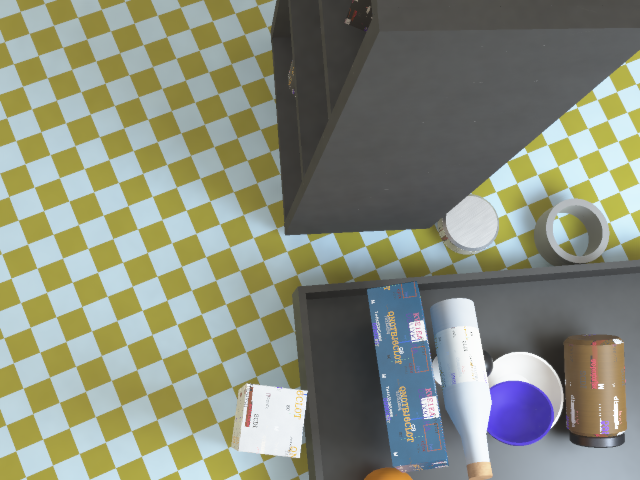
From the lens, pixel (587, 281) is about 1.3 m away.
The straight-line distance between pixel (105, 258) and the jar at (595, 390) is 0.7 m.
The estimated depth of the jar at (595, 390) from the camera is 1.2 m.
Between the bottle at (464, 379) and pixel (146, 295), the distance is 0.4 m.
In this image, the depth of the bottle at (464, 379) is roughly 1.1 m.
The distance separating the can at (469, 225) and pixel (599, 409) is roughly 0.3 m.
